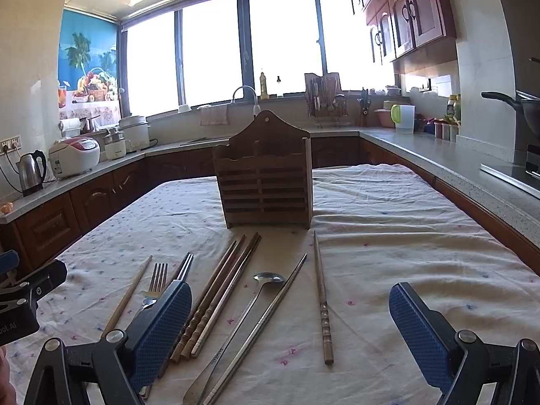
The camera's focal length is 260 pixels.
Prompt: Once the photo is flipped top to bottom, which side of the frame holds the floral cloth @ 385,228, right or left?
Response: right

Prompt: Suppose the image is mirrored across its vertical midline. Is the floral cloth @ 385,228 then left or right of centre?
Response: left

